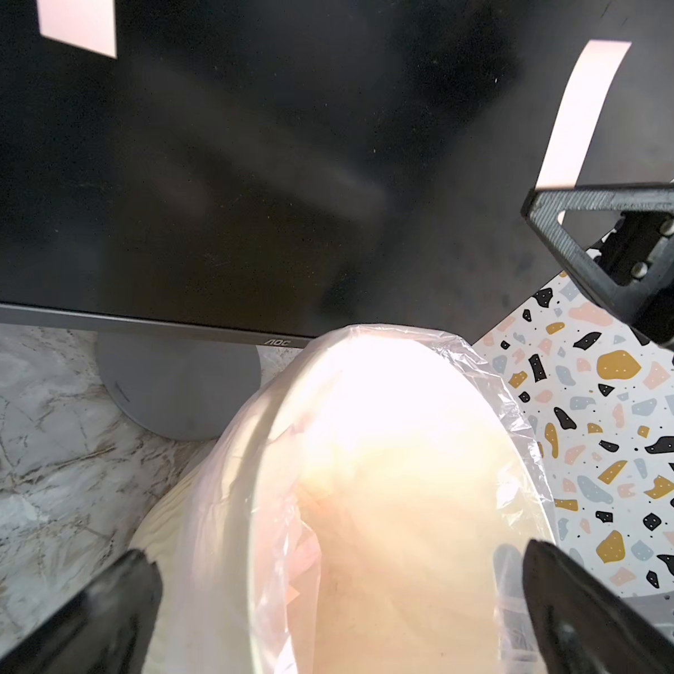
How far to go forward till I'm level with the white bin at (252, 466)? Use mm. 55 millimeters
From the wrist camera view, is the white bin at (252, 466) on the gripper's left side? Yep
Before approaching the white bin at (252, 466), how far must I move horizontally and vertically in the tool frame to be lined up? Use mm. 37 millimeters left and 22 millimeters down
